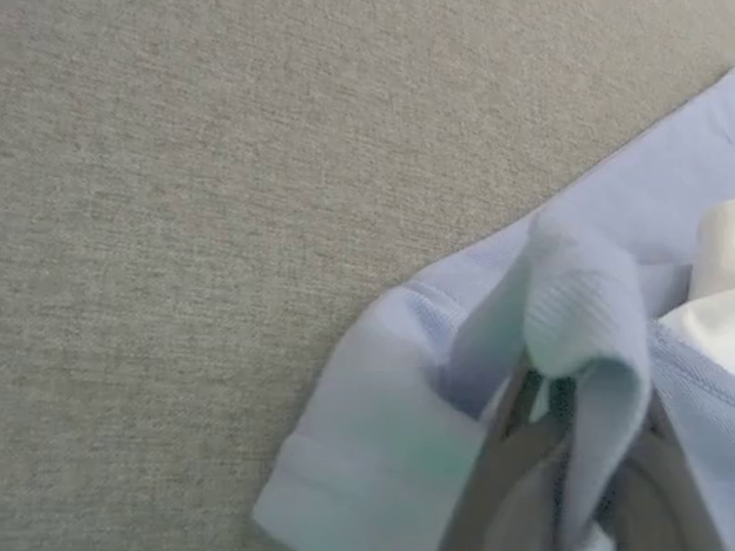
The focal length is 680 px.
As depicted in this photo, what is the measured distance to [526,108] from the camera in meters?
0.254

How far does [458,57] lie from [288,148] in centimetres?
8.6

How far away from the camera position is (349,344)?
0.170 metres

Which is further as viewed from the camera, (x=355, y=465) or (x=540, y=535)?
(x=355, y=465)

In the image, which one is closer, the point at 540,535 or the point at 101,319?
the point at 540,535

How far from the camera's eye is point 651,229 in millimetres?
252

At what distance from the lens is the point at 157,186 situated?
0.183m

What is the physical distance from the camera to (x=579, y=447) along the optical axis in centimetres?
7.3

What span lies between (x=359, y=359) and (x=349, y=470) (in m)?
0.025

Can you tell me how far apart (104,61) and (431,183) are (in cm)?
9.1

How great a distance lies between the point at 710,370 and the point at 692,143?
0.510 ft

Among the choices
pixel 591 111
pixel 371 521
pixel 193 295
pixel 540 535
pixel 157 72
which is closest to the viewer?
pixel 540 535

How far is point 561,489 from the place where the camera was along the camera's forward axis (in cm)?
7.2

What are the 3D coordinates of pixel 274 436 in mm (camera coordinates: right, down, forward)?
(-21, 38, 170)

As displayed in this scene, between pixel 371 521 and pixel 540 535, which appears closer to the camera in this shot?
pixel 540 535

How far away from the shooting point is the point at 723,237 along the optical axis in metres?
0.201

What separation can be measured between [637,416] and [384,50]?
19.0 centimetres

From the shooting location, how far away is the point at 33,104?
0.180 m

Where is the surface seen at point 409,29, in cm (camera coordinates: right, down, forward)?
(1.5, -8.7, 24.5)

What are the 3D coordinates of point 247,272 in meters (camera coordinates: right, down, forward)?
(-0.029, -0.001, 0.182)

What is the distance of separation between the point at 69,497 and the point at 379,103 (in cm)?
13.7

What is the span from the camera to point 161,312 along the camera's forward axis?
171 millimetres

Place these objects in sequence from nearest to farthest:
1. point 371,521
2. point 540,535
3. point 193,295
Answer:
point 540,535 → point 371,521 → point 193,295
